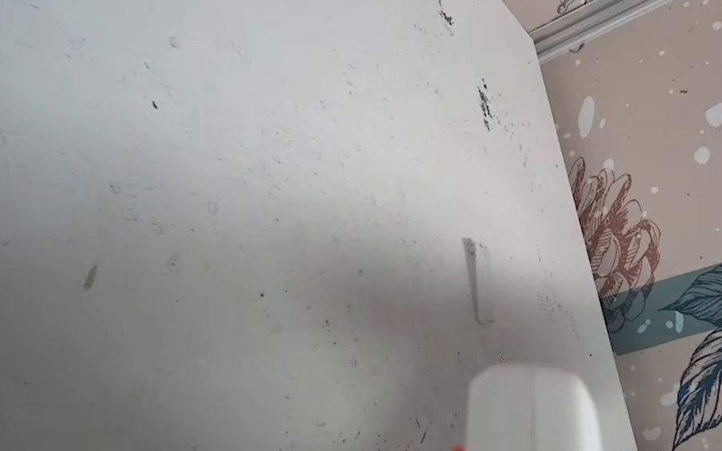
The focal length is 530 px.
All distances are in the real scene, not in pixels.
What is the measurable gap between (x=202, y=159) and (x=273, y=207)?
3.8 cm

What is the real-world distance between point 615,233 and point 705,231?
0.135 m

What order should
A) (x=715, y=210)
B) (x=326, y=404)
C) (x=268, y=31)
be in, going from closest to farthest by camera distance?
(x=326, y=404) < (x=268, y=31) < (x=715, y=210)

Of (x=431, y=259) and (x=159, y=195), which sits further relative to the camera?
(x=431, y=259)

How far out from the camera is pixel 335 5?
380mm

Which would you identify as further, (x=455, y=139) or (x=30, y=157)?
(x=455, y=139)

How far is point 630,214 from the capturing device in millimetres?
754

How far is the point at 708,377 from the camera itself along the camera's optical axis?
0.654 m

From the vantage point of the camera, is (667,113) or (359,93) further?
(667,113)

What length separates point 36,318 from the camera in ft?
0.621

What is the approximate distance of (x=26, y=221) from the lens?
0.196 m

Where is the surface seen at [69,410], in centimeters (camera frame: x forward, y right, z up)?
(18.7, -8.1, -5.2)

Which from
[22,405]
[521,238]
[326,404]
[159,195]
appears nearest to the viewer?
[22,405]

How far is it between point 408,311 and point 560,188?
1.539ft

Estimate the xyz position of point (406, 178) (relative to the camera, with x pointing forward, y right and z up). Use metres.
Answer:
(0.385, 0.035, 0.031)

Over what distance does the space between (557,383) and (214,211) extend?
0.650 ft

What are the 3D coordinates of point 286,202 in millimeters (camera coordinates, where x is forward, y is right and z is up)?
(284, -32, 10)

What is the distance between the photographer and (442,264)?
1.268 ft

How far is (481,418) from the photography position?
72 mm

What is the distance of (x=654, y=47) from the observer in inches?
30.02

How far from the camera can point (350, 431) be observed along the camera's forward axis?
26.9 cm

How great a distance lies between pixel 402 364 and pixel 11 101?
0.205 metres
